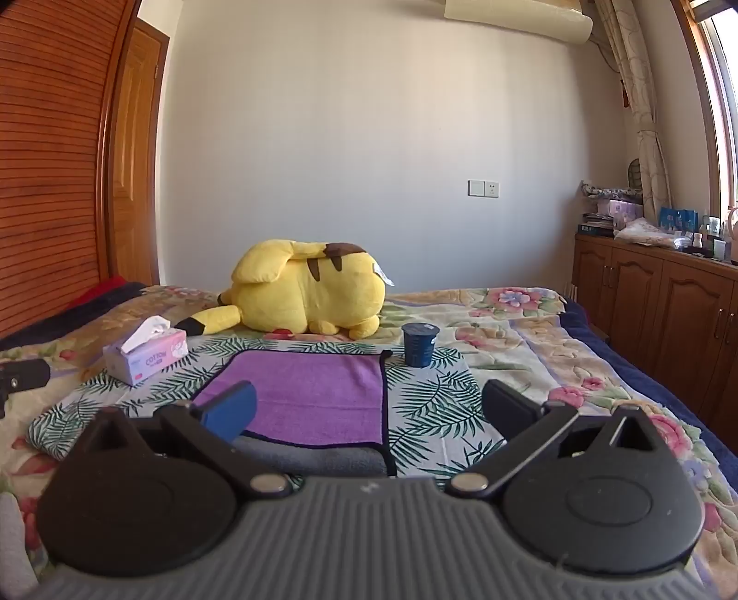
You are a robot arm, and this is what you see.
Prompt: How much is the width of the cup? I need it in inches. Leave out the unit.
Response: 2.1

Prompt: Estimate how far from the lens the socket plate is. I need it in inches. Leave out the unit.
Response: 65.8

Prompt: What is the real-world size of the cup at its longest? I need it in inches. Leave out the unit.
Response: 3.2

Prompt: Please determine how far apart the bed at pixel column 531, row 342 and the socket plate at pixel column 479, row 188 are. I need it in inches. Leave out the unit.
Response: 46.1

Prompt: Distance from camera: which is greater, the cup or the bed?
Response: bed

